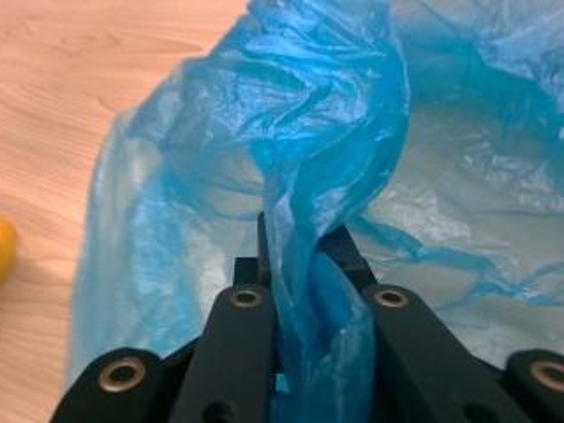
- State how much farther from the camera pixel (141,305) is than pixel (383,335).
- 10.9 centimetres
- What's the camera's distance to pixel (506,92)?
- 17.3 centimetres
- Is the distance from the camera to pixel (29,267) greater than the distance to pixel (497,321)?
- yes
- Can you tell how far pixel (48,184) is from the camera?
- 22.5 centimetres
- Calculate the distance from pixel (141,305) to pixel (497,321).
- 14.3 centimetres
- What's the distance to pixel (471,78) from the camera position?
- 17.8 centimetres
